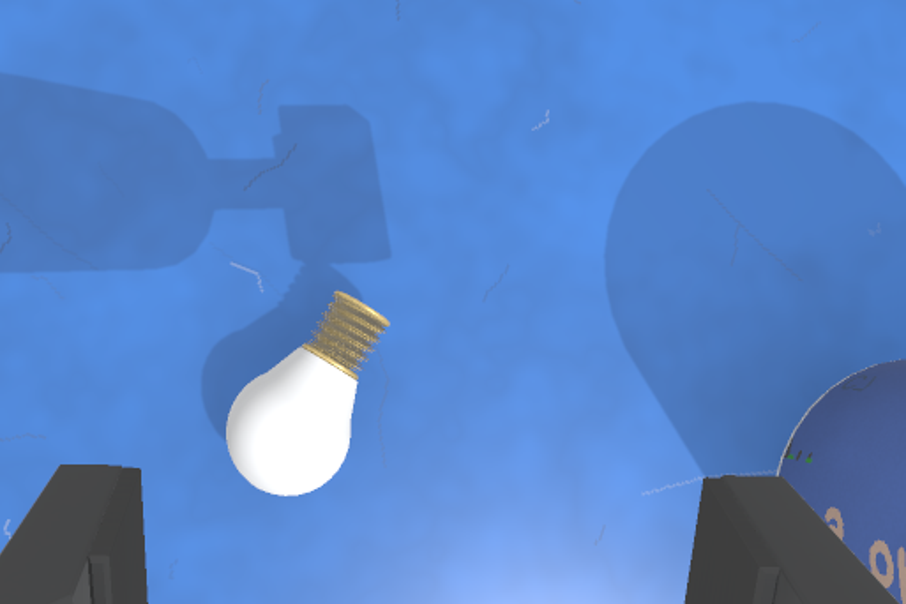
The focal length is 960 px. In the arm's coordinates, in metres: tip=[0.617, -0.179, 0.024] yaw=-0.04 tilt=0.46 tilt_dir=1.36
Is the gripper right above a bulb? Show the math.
Bulb: pixel (304, 405)
Going straight down, the gripper lands at: (341, 454)
Error right in the picture ≈ -0.010 m
Error up in the picture ≈ 0.012 m
Picture right, in the arm's axes = (cos(yaw), sin(yaw)) = (cos(-0.04), sin(-0.04)) = (0.999, -0.040)
Picture up, in the arm's axes = (-sin(yaw), cos(yaw)) = (0.040, 0.999)
Move = error right × picture right + error up × picture up = -0.010 × (0.999, -0.040) + 0.012 × (0.040, 0.999) = (-0.010, 0.012) m
Target = tip + move = (0.617, -0.179) + (-0.010, 0.012) = (0.607, -0.167) m
Distance to move = √((-0.010)² + 0.012²) = 0.016 m
Lined up (within 0.02 m)? 0.016 < 0.02, so yes
